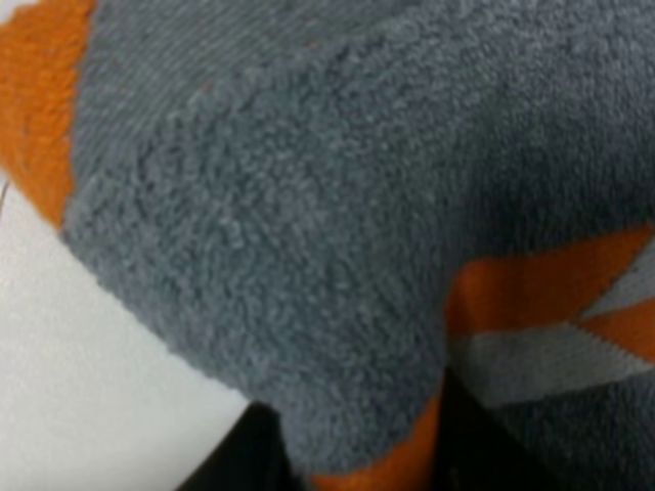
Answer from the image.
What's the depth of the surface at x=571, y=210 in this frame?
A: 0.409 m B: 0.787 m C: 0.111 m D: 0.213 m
C: 0.111 m
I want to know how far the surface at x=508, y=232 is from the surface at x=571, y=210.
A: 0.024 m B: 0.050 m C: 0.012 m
C: 0.012 m
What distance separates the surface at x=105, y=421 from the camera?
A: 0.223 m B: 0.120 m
B: 0.120 m
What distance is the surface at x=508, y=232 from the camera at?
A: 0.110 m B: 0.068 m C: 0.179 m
A: 0.110 m
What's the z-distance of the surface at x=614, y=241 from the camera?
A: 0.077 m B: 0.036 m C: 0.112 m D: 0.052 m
C: 0.112 m
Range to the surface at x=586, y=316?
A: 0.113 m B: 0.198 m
A: 0.113 m
